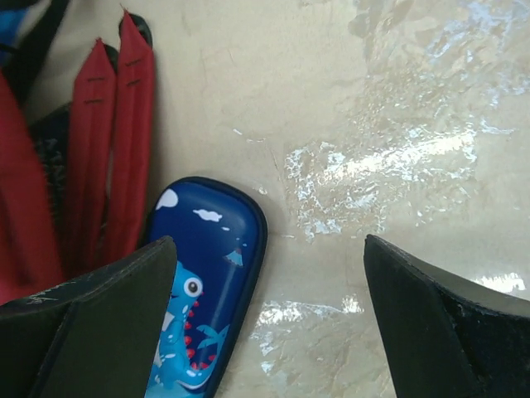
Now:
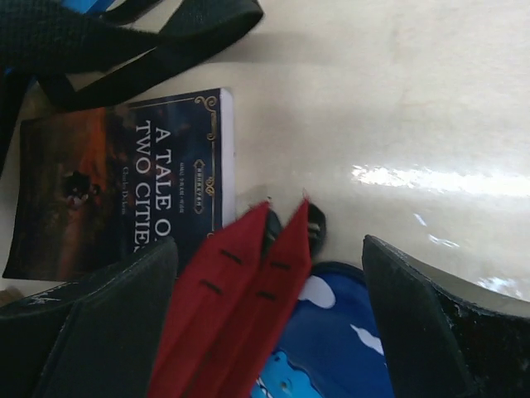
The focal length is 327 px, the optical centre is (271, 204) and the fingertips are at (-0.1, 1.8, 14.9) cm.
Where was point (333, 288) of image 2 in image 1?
[176, 192]
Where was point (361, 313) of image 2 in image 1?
[197, 201]
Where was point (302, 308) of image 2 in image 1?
[159, 212]
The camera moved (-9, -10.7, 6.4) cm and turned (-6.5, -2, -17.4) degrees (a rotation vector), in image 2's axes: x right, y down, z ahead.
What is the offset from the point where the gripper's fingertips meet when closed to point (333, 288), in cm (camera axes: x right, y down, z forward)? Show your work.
In image 1: (176, 192)
Lens distortion: small
Without the rotation = (176, 192) rotated by (6.5, 2, 17.4) degrees = (200, 129)
Shift in y = 129 - 288 = -159 px
Pixels from centre = 129 - 204 = -75 px
Depth = (focal length * move down - pixels from centre * move ahead) / shift = (327 * (-10.7) - (-75) * 6.4) / (-159) = (-3498.9 - (-480)) / (-159) = -3018.9 / (-159) = 19.0 cm
Right of the camera = (x - centre x) * depth / focal length = (333 - 271) * 19.0 / 327 = 3.6 cm
Down from the camera = (y - centre y) * depth / focal length = (288 - 204) * 19.0 / 327 = 4.9 cm
From the fingertips = (right, down, depth) - fingertips = (3.6, 4.9, 19.0) - (-0.1, 1.8, 14.9) = (3.7, 3.1, 4.1) cm
Between the fingers? no
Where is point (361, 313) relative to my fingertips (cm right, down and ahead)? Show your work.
In image 1: (197, 201)
Lens distortion: small
Without the rotation = (197, 201) rotated by (6.5, 2, 17.4) degrees = (218, 144)
Shift in y = 144 - 313 = -169 px
Pixels from centre = 144 - 204 = -60 px
Depth = (focal length * move down - pixels from centre * move ahead) / shift = (327 * (-10.7) - (-60) * 6.4) / (-169) = (-3498.9 - (-384)) / (-169) = -3114.9 / (-169) = 18.4 cm
Right of the camera = (x - centre x) * depth / focal length = (361 - 271) * 18.4 / 327 = 5.1 cm
Down from the camera = (y - centre y) * depth / focal length = (313 - 204) * 18.4 / 327 = 6.1 cm
From the fingertips = (right, down, depth) - fingertips = (5.1, 6.1, 18.4) - (-0.1, 1.8, 14.9) = (5.2, 4.3, 3.5) cm
Between the fingers? no
